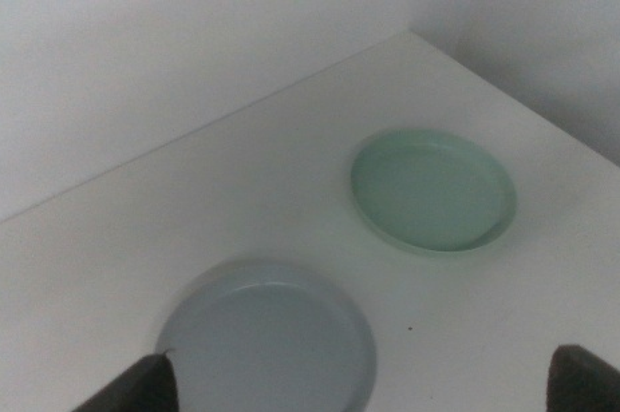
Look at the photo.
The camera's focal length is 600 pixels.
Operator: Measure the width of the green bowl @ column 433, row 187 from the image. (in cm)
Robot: About 18.5 centimetres.
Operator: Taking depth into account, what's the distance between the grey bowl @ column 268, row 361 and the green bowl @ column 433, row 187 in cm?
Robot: About 28.5 centimetres.
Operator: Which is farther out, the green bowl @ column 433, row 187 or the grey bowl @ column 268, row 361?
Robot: The green bowl.
